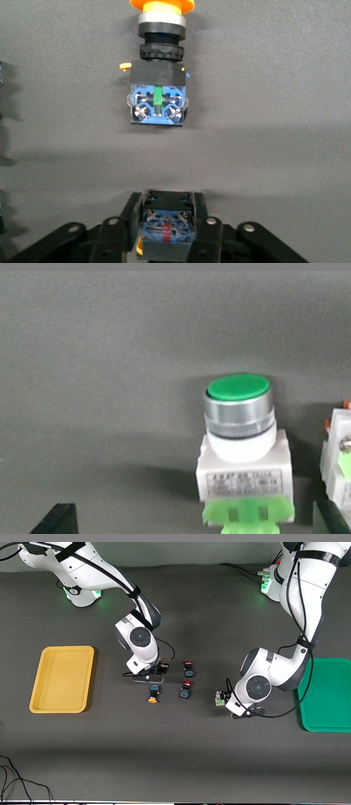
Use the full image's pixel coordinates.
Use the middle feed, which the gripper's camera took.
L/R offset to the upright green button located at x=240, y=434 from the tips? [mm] Right by 17 millimetres
